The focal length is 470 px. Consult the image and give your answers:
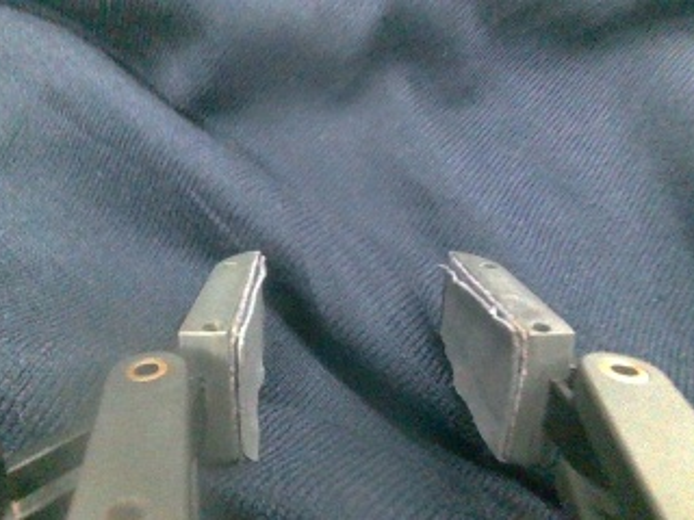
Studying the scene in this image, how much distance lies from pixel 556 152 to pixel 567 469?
0.112 meters

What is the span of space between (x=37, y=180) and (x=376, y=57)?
11.0 centimetres

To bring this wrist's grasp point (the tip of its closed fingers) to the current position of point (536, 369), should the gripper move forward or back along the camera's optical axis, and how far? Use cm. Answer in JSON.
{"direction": "back", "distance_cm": 4.0}

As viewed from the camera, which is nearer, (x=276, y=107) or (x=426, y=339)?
(x=426, y=339)

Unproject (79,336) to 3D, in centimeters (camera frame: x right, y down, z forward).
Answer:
(-5.6, 1.6, 9.5)

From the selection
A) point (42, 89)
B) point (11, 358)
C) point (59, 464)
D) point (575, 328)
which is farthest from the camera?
point (42, 89)

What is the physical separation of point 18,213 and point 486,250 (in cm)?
12.9

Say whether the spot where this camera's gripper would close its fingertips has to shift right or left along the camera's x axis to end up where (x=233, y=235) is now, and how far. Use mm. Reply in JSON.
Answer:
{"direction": "left", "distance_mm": 27}

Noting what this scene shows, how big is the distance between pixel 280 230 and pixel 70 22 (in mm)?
112

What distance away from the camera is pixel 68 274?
0.102m

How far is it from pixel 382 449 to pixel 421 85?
116mm

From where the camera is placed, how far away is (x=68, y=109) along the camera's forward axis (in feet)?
0.450

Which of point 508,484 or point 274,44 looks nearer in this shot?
point 508,484

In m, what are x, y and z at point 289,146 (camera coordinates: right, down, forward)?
(-0.017, -0.034, 0.141)

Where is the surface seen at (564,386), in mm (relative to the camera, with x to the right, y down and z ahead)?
(32, 19, 72)

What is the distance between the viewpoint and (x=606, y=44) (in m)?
0.169

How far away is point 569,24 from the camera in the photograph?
0.548ft

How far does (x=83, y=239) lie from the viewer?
0.108 metres

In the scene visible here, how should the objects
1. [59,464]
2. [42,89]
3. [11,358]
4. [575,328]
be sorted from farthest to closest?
[42,89]
[575,328]
[11,358]
[59,464]

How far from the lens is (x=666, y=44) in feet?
0.553

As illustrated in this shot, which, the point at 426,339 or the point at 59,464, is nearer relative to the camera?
the point at 59,464

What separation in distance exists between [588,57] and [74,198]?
17.1 cm

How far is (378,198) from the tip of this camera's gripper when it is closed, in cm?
2.9

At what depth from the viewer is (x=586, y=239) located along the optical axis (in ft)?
0.445

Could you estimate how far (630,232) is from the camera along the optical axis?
0.145 m

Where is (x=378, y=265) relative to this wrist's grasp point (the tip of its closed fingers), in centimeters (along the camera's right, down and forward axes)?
(0.7, -0.5, 0.1)

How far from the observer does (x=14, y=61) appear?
14.2cm
